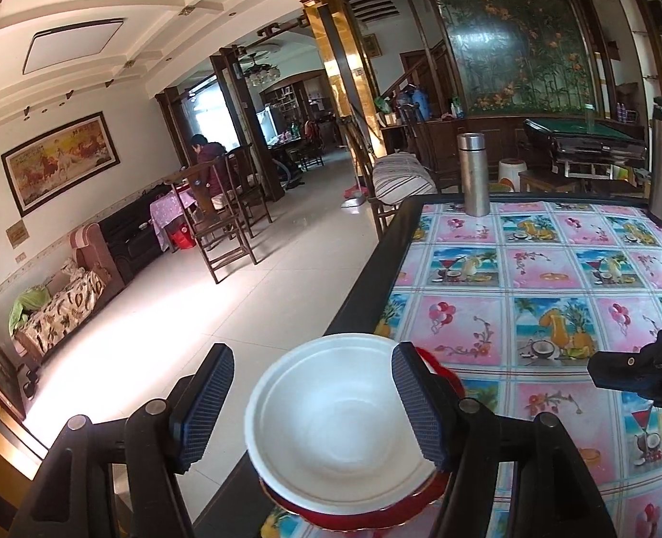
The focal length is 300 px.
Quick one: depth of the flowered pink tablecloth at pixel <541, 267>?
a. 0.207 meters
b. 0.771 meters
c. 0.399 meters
c
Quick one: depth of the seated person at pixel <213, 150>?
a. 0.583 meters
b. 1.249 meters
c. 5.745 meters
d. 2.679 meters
d
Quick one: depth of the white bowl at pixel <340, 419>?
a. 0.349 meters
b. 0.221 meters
b
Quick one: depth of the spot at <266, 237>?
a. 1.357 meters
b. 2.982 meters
b
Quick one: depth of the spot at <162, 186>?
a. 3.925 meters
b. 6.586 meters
a
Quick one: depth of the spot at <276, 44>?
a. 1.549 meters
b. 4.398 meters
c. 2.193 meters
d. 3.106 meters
b
